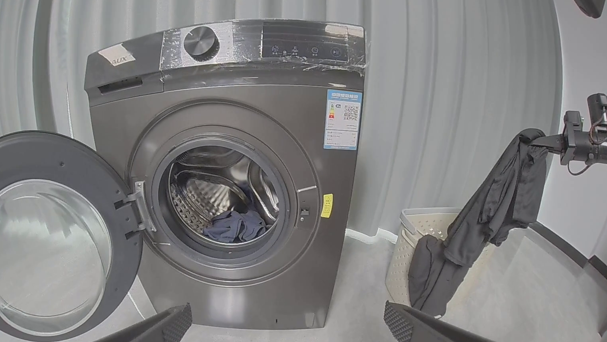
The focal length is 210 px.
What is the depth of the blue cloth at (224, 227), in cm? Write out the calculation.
Actual size ≈ 18.5 cm
Opposite edges: (203, 230), (264, 222)
Size in pixels = √((264 − 203)² + (230 − 222)²) = 62 px
Depth = focal length × actual size ÷ size in pixels = 210 × 18.5 ÷ 62 = 62.7 cm
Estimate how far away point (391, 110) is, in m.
0.863
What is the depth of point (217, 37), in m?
0.295
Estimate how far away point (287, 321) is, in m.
0.611
